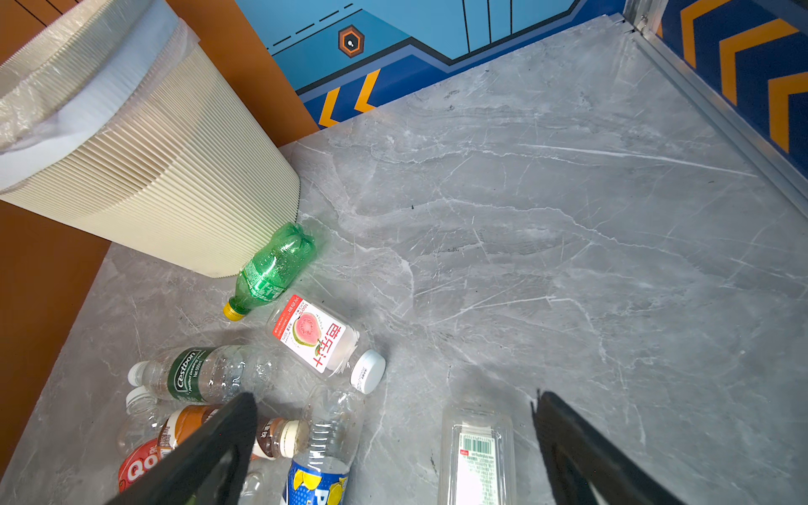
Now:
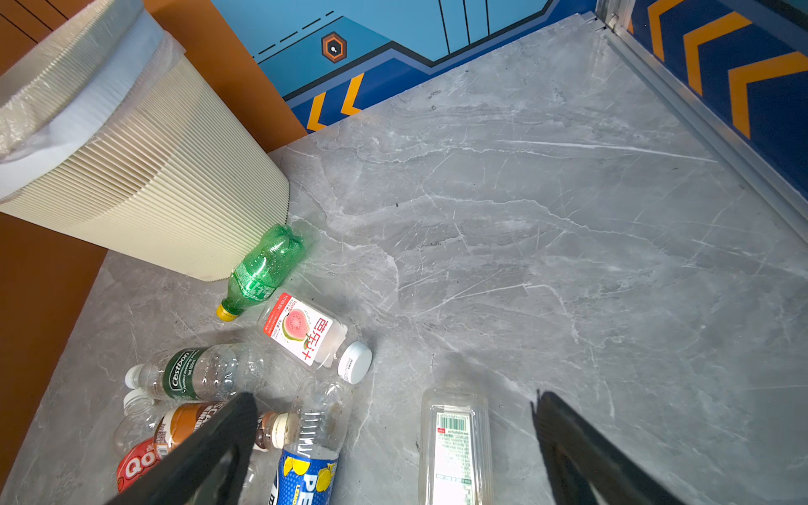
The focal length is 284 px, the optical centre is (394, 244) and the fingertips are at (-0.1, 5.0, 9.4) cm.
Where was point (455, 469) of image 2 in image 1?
[478, 495]
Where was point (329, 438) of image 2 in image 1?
[341, 451]
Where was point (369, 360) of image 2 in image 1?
[383, 369]
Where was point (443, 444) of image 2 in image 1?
[467, 467]
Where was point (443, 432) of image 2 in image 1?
[467, 455]
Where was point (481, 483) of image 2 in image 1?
out of view
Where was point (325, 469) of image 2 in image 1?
[336, 484]
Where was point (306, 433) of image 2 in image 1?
[316, 446]
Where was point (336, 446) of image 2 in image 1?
[348, 459]
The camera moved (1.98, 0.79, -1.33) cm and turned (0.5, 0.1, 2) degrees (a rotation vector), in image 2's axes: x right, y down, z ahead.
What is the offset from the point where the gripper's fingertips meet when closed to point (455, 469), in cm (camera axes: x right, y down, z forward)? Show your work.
Same point in image 1: (478, 495)
Lens distortion: small
With the camera's turn undone = (478, 495) rotated by (-0.5, -0.1, -2) degrees = (487, 496)
Shift in x = 487 - 455 = 32 px
Pixels from centre = 487 - 394 = 93 px
Depth = (focal length · move right - pixels from centre · move ahead) / shift = (284 · 1.98 - 93 · (-1.33)) / 32 = (562.32 - (-123.69)) / 32 = 686.01 / 32 = 21.4 cm
Right of the camera ≈ 4.6 cm
Down from the camera ≈ 15.9 cm
From the fingertips = (right, down, depth) - fingertips = (4.6, 15.9, 21.4) - (-0.1, 5.0, 9.4) = (4.7, 10.9, 12.0) cm
Is that point where the fingertips would close? no
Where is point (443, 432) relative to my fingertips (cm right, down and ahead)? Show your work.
Same point in image 1: (467, 455)
Lens distortion: small
With the camera's turn undone = (467, 455) rotated by (-0.5, -0.1, -2) degrees = (474, 456)
Shift in x = 474 - 443 = 31 px
Pixels from centre = 474 - 394 = 80 px
Depth = (focal length · move right - pixels from centre · move ahead) / shift = (284 · 1.98 - 80 · (-1.33)) / 31 = (562.32 - (-106.4)) / 31 = 668.72 / 31 = 21.6 cm
Right of the camera ≈ 3.7 cm
Down from the camera ≈ 13.4 cm
From the fingertips = (right, down, depth) - fingertips = (3.7, 13.4, 21.6) - (-0.1, 5.0, 9.4) = (3.8, 8.4, 12.2) cm
Is that point where the fingertips would close? no
